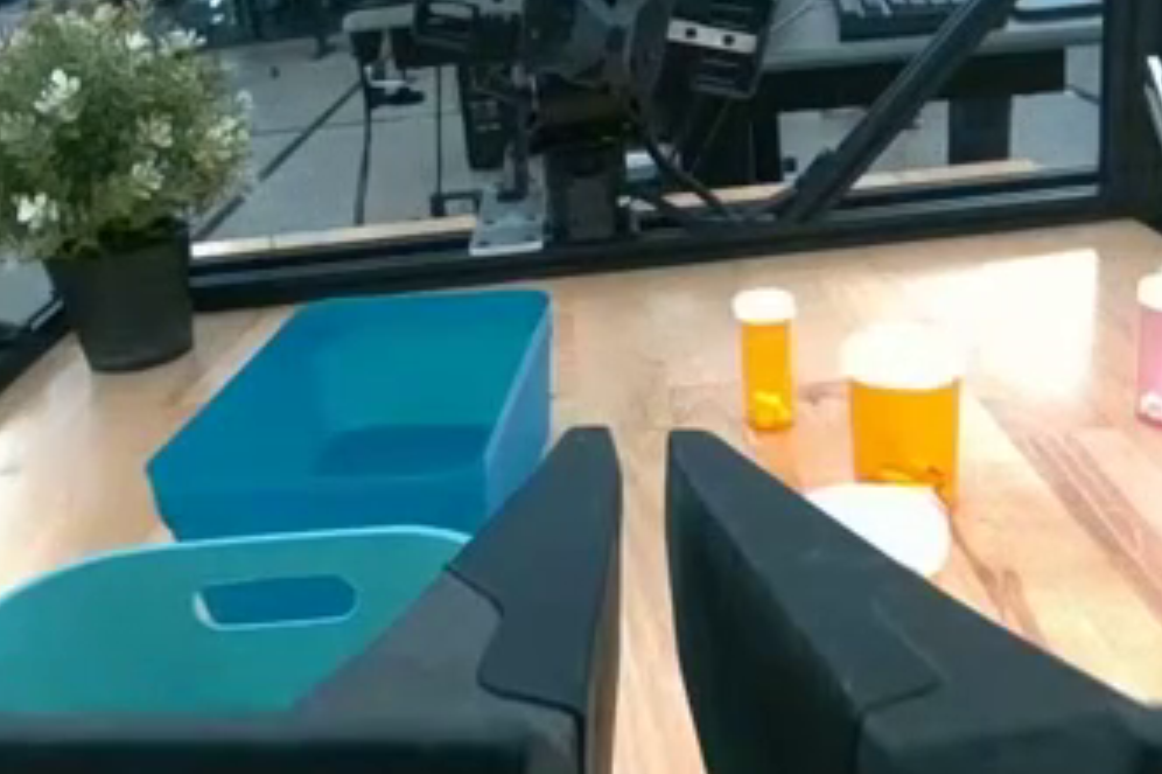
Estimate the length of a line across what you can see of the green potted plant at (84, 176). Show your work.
Real span ≈ 15.9 cm
Opposite edges: (17, 258), (198, 40)
Span in the image = √((198 - 17)² + (258 - 40)²) = 283 px
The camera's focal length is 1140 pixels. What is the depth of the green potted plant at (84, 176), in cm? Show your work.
Distance = focal length × real span / span in the image = 1140 × 15.9 / 283 = 64.0 cm
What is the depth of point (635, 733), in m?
0.343
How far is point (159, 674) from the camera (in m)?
0.327
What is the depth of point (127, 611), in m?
0.326
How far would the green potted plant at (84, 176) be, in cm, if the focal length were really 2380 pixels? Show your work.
Distance = focal length × real span / span in the image = 2380 × 15.9 / 283 = 133.7 cm
